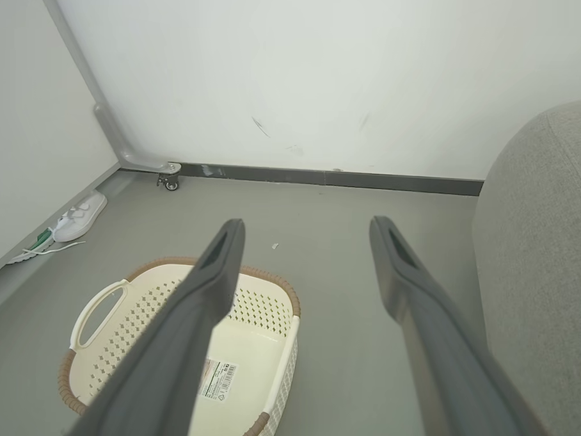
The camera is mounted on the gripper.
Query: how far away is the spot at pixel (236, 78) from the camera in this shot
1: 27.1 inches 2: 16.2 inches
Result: 1
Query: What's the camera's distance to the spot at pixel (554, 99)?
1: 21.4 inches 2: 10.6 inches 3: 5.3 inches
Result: 1
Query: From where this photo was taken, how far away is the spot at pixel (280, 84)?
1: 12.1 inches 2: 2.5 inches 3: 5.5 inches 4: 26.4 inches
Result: 4
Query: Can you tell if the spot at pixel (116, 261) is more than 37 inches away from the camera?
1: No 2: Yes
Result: 1
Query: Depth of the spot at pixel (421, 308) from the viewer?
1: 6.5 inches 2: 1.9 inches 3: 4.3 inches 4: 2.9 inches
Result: 4
